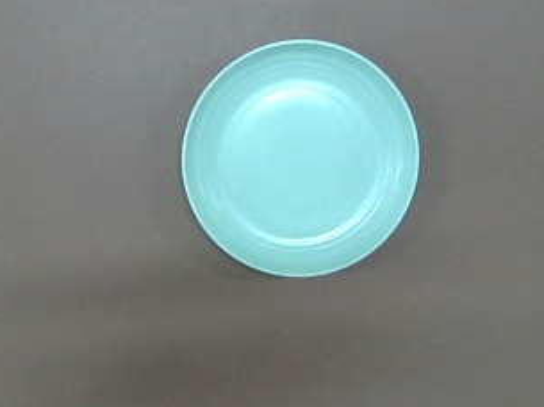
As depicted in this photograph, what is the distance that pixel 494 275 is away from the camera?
0.63 meters

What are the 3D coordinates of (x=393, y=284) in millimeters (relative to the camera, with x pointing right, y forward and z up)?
(107, 624, -72)

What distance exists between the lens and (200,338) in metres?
0.61

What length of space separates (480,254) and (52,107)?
1.298 feet

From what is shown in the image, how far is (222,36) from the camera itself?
0.58 metres

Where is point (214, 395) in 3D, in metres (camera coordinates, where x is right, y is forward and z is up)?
(-0.052, 0.623, -0.172)

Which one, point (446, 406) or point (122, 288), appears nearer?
point (122, 288)

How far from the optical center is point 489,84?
60.9 cm

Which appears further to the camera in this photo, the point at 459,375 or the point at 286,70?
the point at 459,375

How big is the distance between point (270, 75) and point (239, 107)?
0.121 ft

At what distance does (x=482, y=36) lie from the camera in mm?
602

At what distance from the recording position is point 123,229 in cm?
59.5

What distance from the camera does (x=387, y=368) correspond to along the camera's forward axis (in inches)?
24.97

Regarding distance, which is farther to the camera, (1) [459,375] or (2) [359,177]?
(1) [459,375]

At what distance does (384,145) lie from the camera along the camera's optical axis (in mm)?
595

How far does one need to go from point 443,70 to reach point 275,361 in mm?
294

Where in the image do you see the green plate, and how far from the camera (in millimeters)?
(300, 182), 598 millimeters

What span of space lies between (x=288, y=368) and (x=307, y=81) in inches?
10.03
